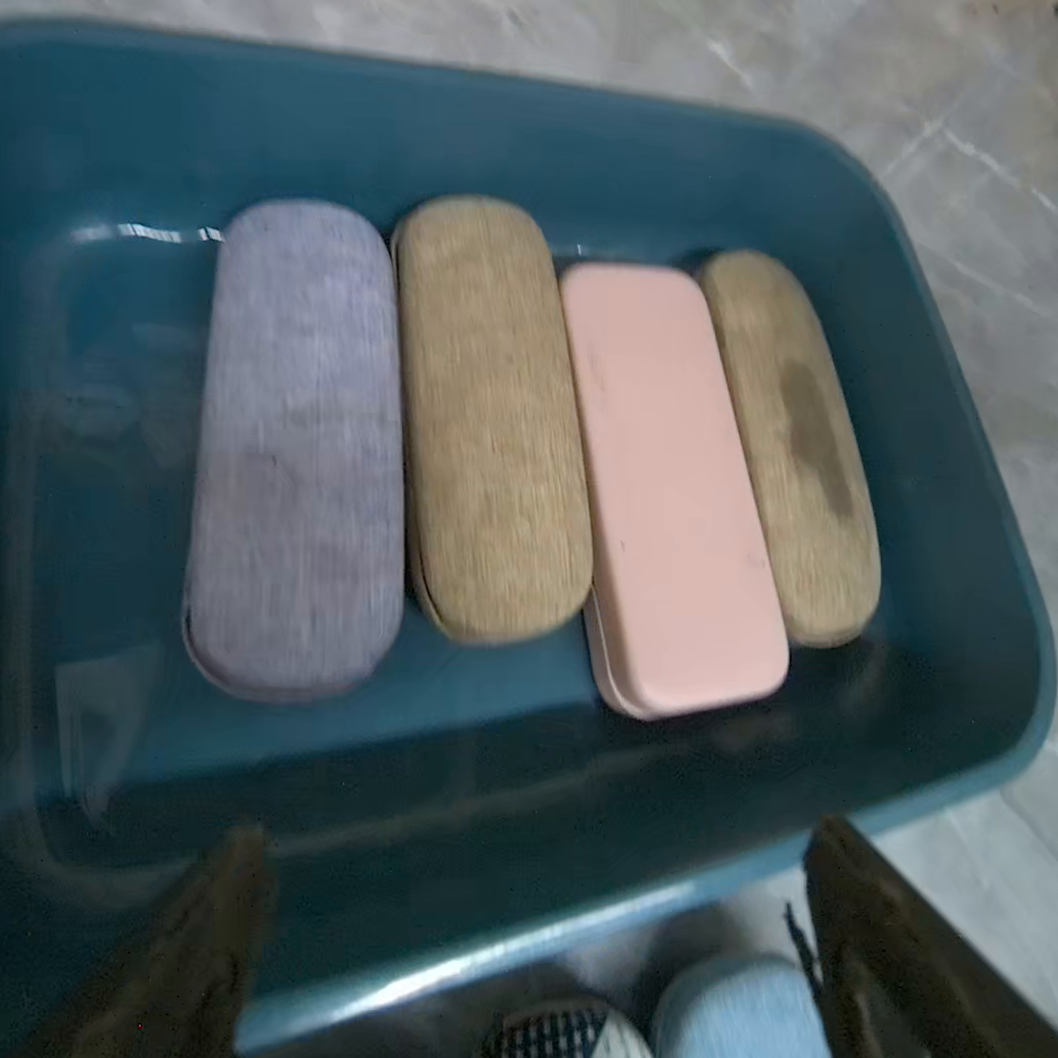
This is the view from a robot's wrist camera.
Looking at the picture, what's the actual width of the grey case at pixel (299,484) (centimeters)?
5.9 cm.
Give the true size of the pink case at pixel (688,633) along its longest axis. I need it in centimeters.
16.3 cm.
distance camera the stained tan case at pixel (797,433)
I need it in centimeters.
28.1 cm.
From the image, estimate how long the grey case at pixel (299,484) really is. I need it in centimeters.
15.8 cm.
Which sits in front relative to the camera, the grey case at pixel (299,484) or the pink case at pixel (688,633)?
The grey case.
